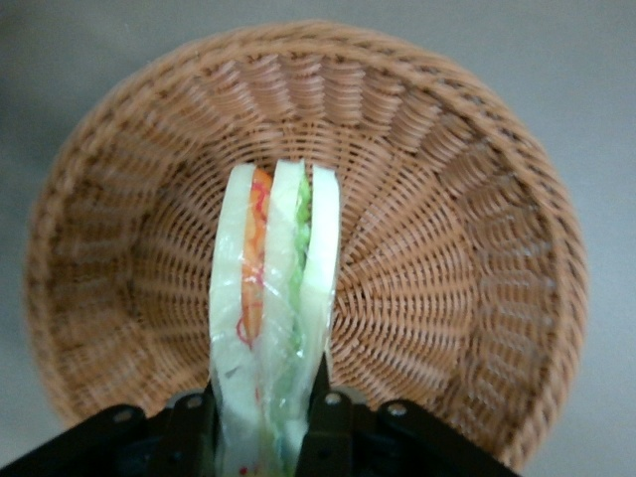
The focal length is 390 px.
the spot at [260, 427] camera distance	12.5 centimetres
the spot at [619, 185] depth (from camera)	23.6 centimetres
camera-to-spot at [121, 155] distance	19.5 centimetres
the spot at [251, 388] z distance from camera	12.8 centimetres
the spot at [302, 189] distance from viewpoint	15.4 centimetres
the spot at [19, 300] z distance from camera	25.9 centimetres
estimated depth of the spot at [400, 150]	22.0 centimetres
